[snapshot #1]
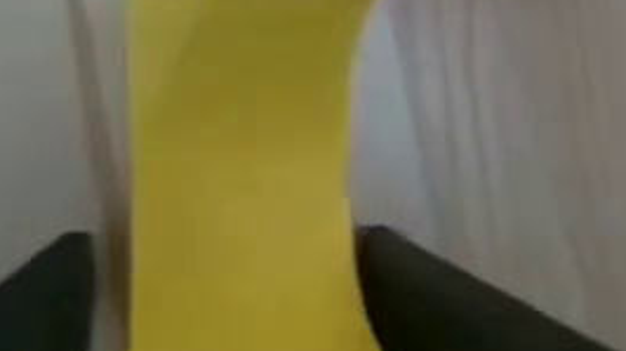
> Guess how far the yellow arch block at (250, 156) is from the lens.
Its depth is about 9.0 cm.
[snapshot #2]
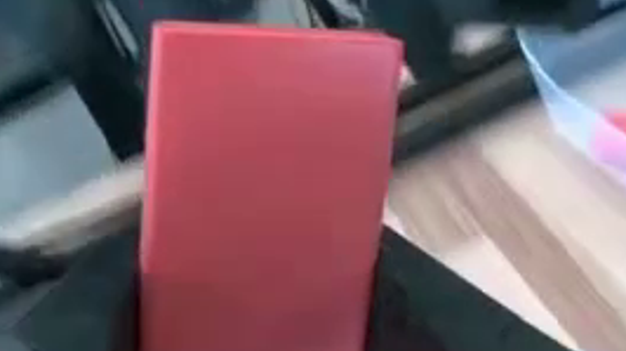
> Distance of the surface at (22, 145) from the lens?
About 269.1 cm.
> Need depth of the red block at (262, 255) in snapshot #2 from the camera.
Somewhere near 9.4 cm.
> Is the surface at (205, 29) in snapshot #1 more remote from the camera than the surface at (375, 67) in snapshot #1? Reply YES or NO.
NO
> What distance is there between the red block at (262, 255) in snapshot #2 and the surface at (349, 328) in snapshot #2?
Somewhere around 1.3 cm.
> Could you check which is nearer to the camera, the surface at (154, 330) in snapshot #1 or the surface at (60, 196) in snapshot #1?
I'd say the surface at (154, 330) in snapshot #1.
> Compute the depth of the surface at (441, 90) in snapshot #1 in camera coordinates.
That's 11.5 cm.
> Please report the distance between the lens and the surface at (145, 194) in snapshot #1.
About 8.8 cm from the camera.
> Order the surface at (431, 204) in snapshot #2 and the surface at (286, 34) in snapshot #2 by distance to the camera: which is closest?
Going with the surface at (286, 34) in snapshot #2.
